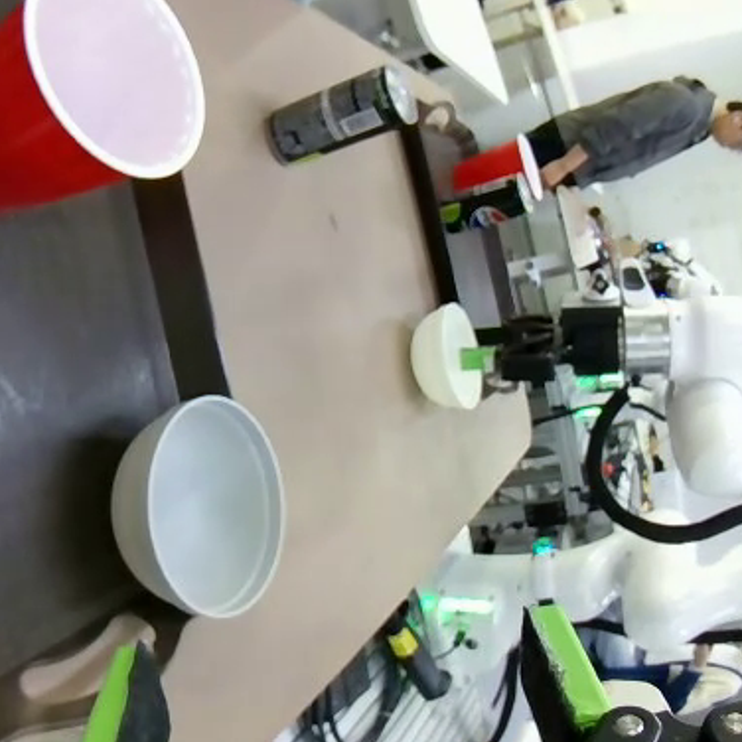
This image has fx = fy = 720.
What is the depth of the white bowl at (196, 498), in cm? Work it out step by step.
Actual size ≈ 11.3 cm
Edge pixels: (197, 399), (197, 614)
Size in pixels = 614 - 399 = 215 px
Depth = focal length · actual size / size in pixels = 720 · 11.3 / 215 = 37.8 cm
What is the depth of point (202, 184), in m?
0.49
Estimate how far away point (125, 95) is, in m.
0.29
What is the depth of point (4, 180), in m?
0.26
